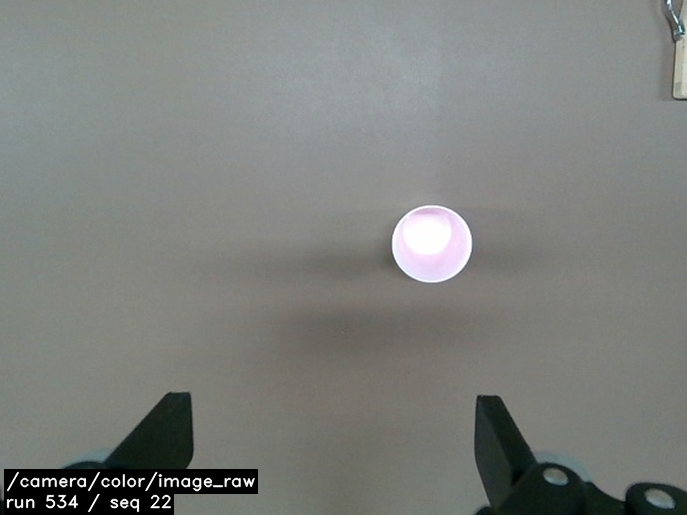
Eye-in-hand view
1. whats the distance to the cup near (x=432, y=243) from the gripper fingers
About 38.8 cm.
